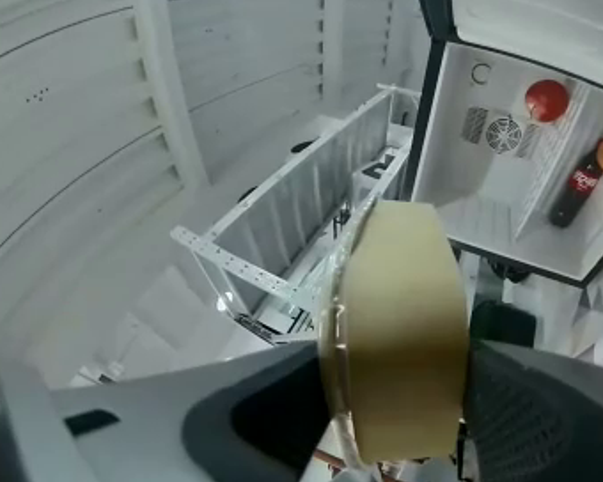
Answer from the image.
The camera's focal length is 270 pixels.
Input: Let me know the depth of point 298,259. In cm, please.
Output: 160.3 cm
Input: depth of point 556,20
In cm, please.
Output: 12.0 cm
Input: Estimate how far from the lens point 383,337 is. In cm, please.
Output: 7.8 cm
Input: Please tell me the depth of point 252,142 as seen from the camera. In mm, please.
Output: 2386 mm
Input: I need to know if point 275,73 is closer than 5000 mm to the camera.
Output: Yes
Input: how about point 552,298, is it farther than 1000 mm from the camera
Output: No
